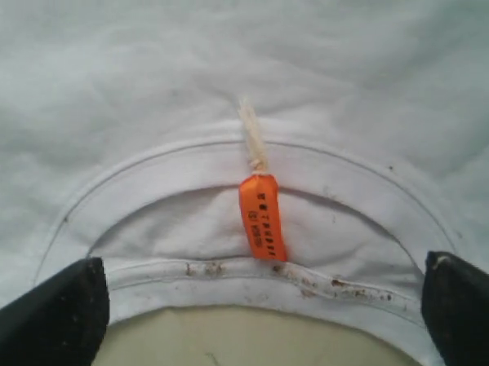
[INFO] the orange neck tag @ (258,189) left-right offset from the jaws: 0.2 cm to the left
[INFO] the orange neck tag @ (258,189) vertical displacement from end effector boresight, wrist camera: 1.7 cm up
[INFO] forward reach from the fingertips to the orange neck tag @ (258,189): 3.4 cm
